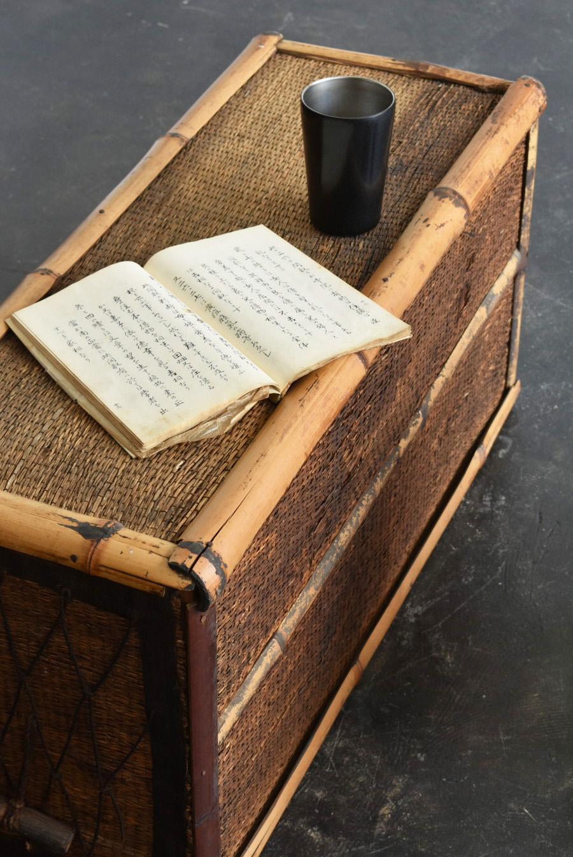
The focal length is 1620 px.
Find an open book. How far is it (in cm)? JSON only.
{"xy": [195, 335], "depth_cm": 131.1}
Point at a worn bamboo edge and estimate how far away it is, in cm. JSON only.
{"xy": [346, 374], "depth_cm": 128.9}
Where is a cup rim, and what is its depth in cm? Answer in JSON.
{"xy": [347, 79], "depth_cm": 143.5}
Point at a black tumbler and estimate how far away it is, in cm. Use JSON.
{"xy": [347, 151], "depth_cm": 137.7}
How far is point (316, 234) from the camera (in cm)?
145.1
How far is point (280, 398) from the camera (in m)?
1.281
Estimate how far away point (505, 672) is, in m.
1.595
